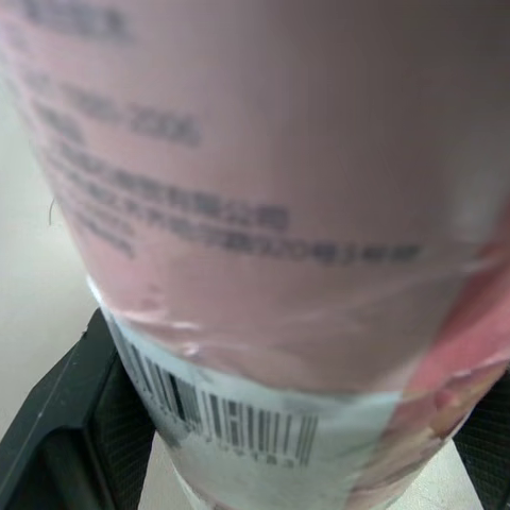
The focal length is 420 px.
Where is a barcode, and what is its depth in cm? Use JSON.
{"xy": [237, 432], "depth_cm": 5.6}
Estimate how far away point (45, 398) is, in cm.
6.0
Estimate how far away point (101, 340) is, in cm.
6.8
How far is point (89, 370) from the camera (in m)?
0.06
